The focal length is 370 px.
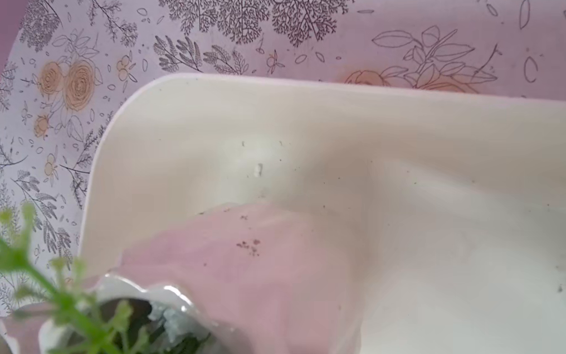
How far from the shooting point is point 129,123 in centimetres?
18.1

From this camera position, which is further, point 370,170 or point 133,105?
point 370,170

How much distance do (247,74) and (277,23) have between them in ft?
0.109

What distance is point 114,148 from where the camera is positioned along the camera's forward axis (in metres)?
0.183

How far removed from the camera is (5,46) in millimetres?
431

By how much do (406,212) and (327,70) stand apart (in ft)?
0.287

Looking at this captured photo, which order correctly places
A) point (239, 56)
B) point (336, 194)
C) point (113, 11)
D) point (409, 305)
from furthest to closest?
1. point (113, 11)
2. point (239, 56)
3. point (336, 194)
4. point (409, 305)

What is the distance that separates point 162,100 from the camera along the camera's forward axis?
177 millimetres

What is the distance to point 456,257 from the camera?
0.172m

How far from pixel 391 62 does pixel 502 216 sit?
0.297 ft

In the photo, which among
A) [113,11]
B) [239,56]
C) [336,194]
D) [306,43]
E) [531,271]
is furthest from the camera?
[113,11]

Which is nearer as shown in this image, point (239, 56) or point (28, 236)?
point (239, 56)

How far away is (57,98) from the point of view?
1.084 ft

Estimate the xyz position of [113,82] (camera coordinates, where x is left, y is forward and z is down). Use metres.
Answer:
(0.131, 0.301, -0.066)

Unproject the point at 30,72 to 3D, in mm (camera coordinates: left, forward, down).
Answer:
(230, 354, -87)

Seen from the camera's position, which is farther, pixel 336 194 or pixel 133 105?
pixel 336 194

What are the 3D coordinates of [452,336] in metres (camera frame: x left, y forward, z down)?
(-0.079, 0.168, 0.070)

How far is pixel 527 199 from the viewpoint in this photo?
16.3 cm

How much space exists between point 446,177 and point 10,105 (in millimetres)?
386

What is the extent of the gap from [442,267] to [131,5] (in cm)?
28.0

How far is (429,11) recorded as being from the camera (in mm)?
198

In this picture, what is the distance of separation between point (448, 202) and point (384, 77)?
7.0 cm

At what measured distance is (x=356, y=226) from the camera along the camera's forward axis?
0.195 meters
